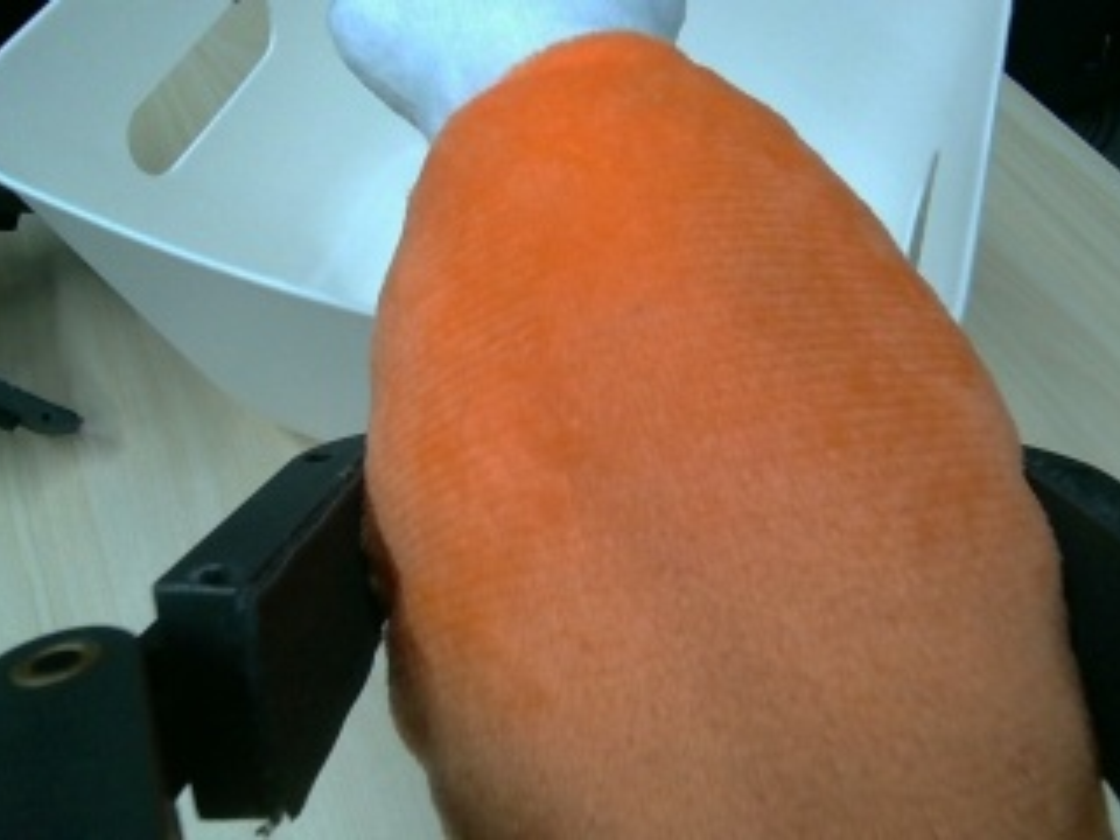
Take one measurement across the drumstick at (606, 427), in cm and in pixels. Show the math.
Real size ≈ 6.3 cm
Edges: (369, 446), (998, 398)
Size in pixels = √((998 - 369)² + (446 - 398)²) = 631 px
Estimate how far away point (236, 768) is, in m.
0.065
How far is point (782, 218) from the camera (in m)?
0.073
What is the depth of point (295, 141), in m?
0.314
